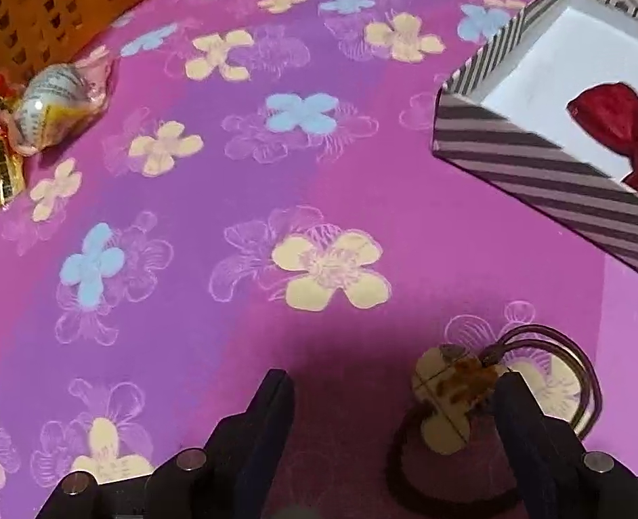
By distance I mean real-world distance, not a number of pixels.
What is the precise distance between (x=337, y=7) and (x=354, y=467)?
11.15 inches

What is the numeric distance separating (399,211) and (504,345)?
67mm

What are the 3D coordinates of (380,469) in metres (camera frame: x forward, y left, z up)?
(0.117, -0.017, -0.065)

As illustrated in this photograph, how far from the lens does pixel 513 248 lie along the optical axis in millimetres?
149

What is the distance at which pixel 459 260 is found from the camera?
149 millimetres

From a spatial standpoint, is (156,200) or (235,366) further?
(156,200)

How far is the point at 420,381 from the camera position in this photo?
129mm

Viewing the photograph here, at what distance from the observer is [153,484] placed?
70mm

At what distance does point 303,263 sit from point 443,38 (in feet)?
0.560

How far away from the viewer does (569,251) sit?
0.145 m

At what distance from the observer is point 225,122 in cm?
20.4

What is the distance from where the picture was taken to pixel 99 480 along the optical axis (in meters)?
0.124

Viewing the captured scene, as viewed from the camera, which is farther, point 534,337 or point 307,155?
point 307,155

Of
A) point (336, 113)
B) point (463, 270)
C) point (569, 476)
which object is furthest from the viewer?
point (336, 113)

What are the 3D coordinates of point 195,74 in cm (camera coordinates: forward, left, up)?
(22.8, 7.8, 11.1)

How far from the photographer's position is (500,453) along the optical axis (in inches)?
4.44

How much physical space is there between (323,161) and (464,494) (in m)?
0.144
